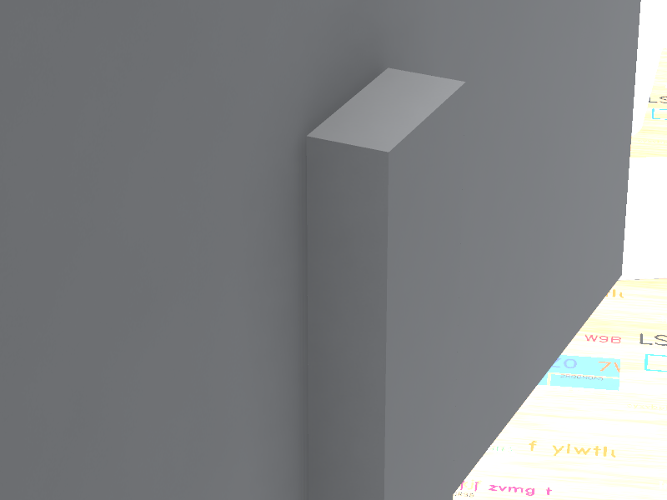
Any idea how far the spot at (569, 248) is from the spot at (625, 237)? Report lengths in centimeters. Digits only. 25.7
the depth at the spot at (513, 205)? Report lengths in centimeters. Digits only. 77.7
Can you measure the spot at (142, 337) to the spot at (82, 303)? Report lengths in centimeters. Digits only. 3.4
Say the depth of the spot at (82, 303). Report lengths in centimeters. Digits only. 50.1
The spot at (142, 337) and the spot at (493, 337): which one is nearer to the camera? spot at (142, 337)
distance from camera to the spot at (72, 342)? Report lengths in centimeters. Digits only. 50.0
Work out how far the spot at (625, 237) is from the camera's viewpoint. Report lengths in centimeters. Digits only. 110.2
